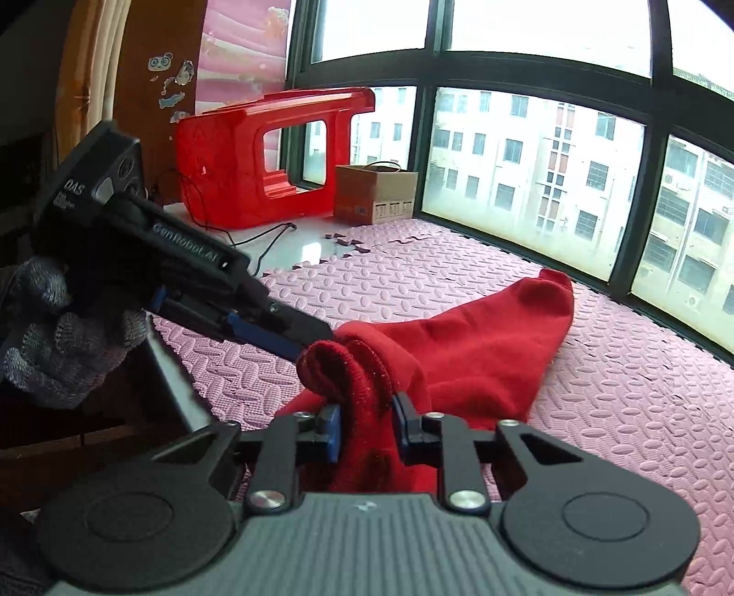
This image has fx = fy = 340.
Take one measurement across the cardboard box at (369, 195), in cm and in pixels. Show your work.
Actual size ≈ 21.7 cm
Opposite edges: (334, 193), (414, 198)
Size in pixels = sqrt((414 - 334)^2 + (198 - 193)^2) = 80 px
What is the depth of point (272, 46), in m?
0.966
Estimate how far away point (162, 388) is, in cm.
28.5
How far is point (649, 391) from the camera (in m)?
0.326
